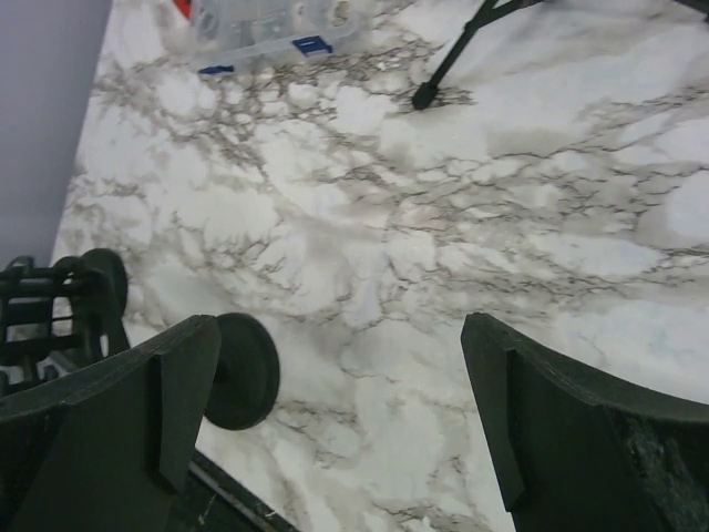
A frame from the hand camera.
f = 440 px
| viewer distance to pixel (356, 57) | 378 millimeters |
| shallower of pixel (147, 422) and pixel (531, 131) | pixel (147, 422) |
| depth margin pixel (90, 133) over pixel (12, 359) | 345 millimeters |
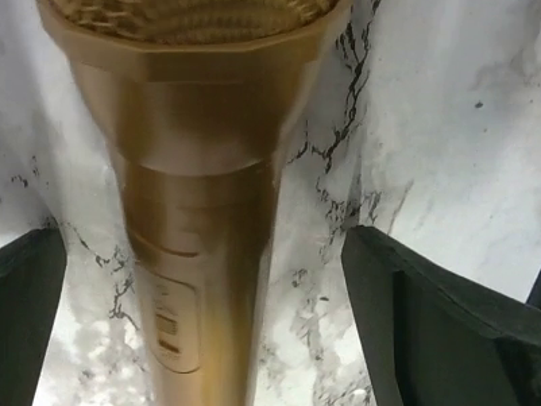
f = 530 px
| viewer distance to pixel (73, 120) | 126 millimeters |
| shallower of pixel (358, 405) and pixel (213, 335) | pixel (213, 335) |
